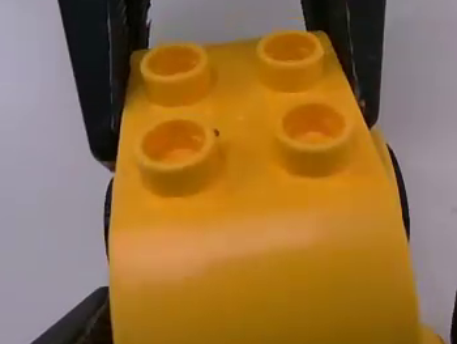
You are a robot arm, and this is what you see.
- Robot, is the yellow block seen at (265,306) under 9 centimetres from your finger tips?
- yes
